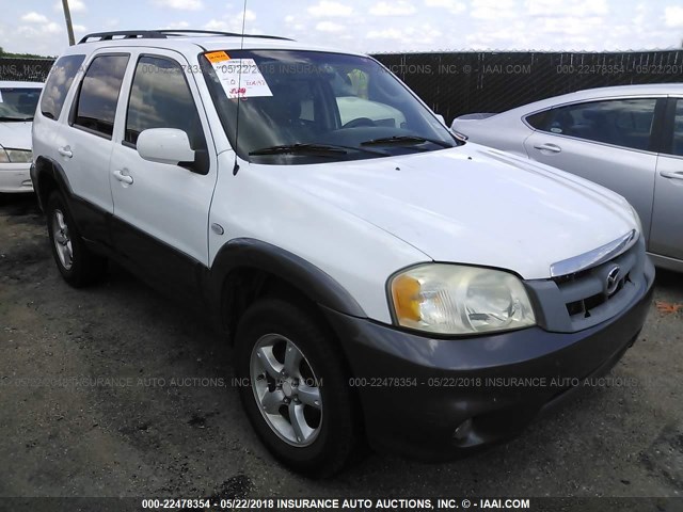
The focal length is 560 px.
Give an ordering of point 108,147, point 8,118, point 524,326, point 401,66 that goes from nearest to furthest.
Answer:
1. point 524,326
2. point 108,147
3. point 8,118
4. point 401,66

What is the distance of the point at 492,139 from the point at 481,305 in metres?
3.58

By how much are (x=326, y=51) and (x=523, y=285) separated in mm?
2081

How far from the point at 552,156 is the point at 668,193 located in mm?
951

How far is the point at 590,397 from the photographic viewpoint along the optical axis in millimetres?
2910

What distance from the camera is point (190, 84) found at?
278 cm

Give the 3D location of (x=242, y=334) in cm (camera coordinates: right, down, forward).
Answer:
(-44, 35, 246)

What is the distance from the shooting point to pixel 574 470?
2.41 metres

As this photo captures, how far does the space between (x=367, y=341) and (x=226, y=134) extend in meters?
1.25

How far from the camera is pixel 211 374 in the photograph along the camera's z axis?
3215mm

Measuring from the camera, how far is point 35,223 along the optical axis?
648cm

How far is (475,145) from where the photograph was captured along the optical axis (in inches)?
131

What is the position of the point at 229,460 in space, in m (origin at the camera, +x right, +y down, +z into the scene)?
(-0.50, 0.92, 2.51)

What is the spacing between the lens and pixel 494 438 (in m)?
1.93

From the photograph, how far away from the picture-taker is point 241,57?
289cm

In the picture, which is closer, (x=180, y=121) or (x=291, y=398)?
(x=291, y=398)

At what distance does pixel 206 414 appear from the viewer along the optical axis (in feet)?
9.30

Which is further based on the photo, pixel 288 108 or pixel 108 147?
pixel 108 147

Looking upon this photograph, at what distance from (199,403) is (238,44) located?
1952 millimetres

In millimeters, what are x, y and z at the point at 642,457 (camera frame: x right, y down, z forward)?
(1352, 902, 2494)

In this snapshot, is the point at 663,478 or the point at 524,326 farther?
the point at 663,478

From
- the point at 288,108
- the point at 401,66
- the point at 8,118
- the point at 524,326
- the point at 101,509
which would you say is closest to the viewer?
the point at 524,326

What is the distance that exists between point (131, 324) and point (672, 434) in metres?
3.26
